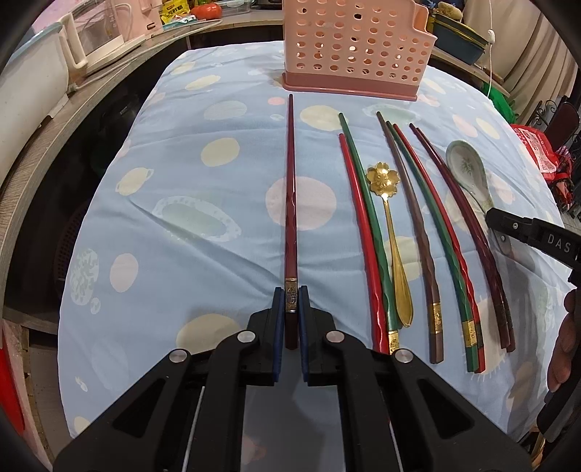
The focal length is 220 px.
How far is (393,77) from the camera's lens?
20.3 centimetres

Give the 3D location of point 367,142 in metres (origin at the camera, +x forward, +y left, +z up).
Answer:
(0.182, -0.069, 0.084)

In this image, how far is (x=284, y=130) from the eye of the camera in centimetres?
18.7

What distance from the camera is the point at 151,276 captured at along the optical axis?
127 millimetres

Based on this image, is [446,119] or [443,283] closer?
[443,283]

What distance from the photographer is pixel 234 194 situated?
15.5 centimetres

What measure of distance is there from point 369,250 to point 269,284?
0.064 meters

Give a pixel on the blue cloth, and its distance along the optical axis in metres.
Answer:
(181,181), 0.161 metres

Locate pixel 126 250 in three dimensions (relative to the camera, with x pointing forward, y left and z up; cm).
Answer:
(13.5, 12.4, -1.1)

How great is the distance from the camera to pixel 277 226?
0.143 m

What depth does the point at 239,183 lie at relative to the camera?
15.9cm

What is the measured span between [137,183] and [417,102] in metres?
0.338

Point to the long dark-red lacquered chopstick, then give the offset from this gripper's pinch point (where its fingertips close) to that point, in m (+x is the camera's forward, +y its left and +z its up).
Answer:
[290, 203], offset (0.018, 0.000, 0.056)

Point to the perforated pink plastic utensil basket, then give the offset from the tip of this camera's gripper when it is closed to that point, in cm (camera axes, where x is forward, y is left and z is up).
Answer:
(354,47), offset (4.2, -7.0, 24.0)

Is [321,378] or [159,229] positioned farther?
[159,229]

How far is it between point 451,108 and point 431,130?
0.389 ft

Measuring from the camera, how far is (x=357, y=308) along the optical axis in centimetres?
12.0

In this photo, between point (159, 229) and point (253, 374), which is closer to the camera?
point (253, 374)

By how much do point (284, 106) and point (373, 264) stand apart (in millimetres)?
179

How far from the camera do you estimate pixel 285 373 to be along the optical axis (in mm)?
104
